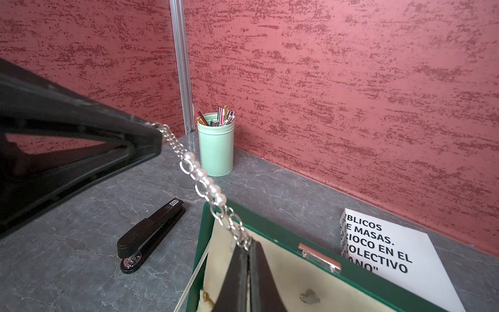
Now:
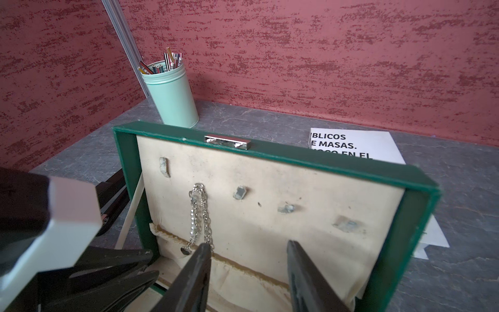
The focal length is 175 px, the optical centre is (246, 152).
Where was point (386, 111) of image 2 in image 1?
[421, 206]
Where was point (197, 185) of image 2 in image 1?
hidden
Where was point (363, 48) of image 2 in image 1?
[402, 146]
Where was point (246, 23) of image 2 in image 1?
[295, 99]
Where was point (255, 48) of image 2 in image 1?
[298, 119]
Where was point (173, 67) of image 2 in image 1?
[226, 123]
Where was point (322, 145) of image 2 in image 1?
[357, 231]
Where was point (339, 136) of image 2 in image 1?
[375, 226]
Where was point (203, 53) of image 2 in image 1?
[249, 111]
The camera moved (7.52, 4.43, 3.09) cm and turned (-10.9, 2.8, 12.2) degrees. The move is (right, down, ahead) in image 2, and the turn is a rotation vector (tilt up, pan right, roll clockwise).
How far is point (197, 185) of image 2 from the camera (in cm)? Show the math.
Match in image 1: hidden, so can't triangulate
Estimated depth ≈ 16.4 cm
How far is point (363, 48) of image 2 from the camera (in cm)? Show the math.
Match in image 1: (402, 146)
Lens distortion: small, but non-square pixels can throw off triangulation
Estimated depth ≈ 39.1 cm
